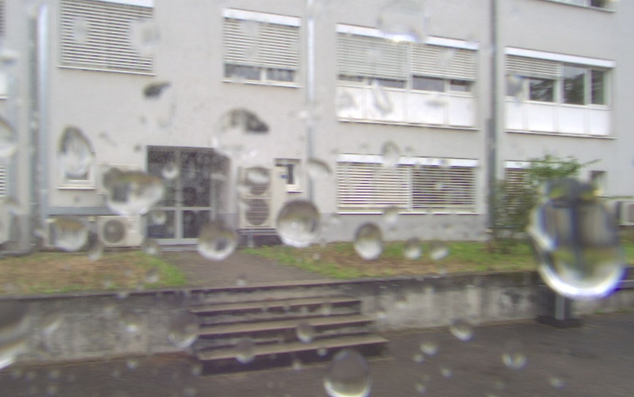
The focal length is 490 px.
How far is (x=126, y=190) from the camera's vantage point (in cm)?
949

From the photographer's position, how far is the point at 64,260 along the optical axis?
7774 mm

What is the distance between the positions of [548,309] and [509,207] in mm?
2746

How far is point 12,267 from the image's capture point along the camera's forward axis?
6.48m

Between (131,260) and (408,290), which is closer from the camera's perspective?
(408,290)

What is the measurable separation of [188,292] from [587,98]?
48.7 feet

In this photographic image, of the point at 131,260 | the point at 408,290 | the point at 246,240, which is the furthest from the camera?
the point at 246,240

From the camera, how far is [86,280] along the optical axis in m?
5.49

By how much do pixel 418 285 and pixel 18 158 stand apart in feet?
25.9

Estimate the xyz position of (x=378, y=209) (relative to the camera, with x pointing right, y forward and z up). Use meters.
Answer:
(1.55, 12.71, -0.27)

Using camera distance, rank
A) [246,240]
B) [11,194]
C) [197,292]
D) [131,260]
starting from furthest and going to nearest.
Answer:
[246,240] > [11,194] > [131,260] > [197,292]

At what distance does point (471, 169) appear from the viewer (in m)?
14.0

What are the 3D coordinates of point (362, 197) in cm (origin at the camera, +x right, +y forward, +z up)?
(112, 1242, 1)

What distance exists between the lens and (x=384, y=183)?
12715 mm

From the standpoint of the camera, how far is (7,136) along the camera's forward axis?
8.98m

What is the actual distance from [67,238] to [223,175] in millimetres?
3944

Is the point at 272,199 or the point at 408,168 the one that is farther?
the point at 408,168

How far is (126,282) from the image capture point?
5.40 meters

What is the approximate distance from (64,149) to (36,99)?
1055mm

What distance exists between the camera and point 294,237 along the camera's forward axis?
1153 centimetres

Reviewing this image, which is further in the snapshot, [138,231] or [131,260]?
[138,231]

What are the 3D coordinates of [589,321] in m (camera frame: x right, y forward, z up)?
(3.74, 7.21, -1.65)

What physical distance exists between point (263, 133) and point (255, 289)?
20.8ft
